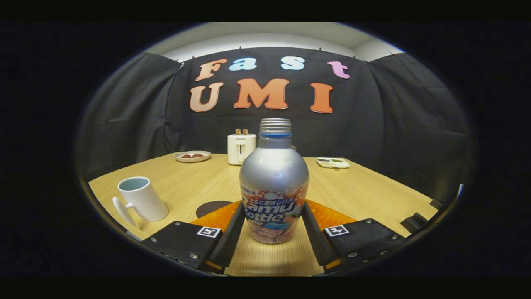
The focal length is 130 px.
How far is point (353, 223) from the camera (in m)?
0.073
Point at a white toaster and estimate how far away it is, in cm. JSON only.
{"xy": [241, 148], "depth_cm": 62.3}
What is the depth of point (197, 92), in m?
0.885
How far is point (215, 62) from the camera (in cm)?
83.5
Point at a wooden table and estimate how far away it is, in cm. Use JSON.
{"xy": [365, 195], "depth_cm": 29.4}
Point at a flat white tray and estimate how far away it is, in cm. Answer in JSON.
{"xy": [333, 162], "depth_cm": 62.4}
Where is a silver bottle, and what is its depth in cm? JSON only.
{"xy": [274, 183], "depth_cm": 10.3}
